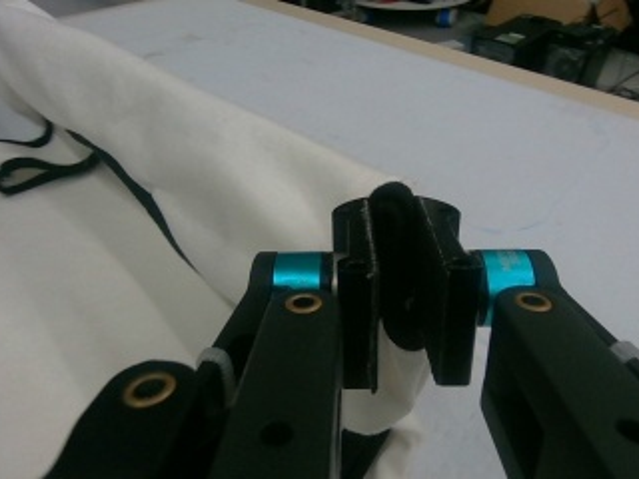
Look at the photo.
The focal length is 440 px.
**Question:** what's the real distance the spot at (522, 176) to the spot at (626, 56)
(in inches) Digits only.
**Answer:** 84.5

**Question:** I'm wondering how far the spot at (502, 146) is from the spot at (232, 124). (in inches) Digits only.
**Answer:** 8.6

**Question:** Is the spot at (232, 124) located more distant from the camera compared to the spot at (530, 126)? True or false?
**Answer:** false

